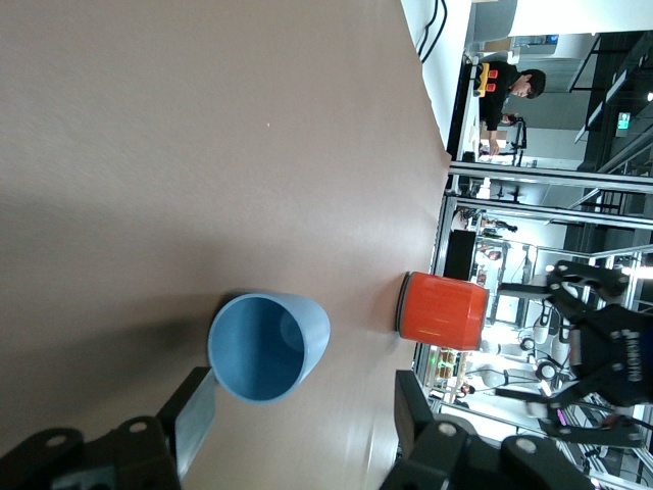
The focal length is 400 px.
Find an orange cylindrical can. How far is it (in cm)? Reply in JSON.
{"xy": [441, 310], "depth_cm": 95.6}
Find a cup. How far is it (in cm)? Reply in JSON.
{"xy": [268, 339], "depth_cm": 36.5}
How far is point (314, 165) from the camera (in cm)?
41.8
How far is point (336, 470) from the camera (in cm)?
68.5
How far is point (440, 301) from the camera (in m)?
0.96
